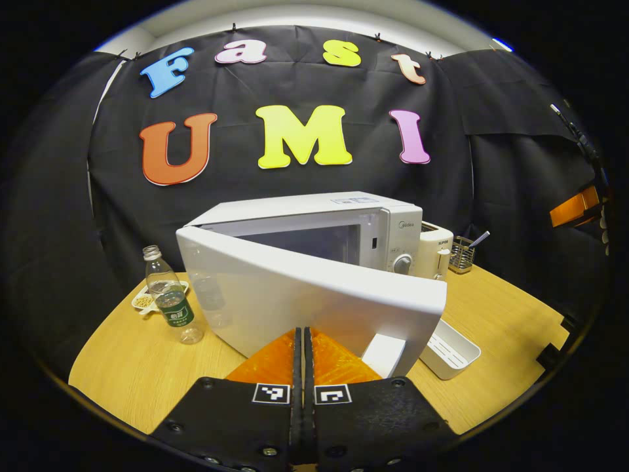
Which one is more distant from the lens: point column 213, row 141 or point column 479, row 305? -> point column 213, row 141
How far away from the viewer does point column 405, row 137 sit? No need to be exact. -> approx. 0.73 metres
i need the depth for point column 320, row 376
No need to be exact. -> approx. 0.08 metres
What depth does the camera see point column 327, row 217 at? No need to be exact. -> approx. 0.31 metres
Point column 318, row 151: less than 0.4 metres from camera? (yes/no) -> no
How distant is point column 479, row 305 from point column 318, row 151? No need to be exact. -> approx. 0.75 metres
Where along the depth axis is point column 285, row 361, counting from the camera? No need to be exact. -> approx. 0.09 metres
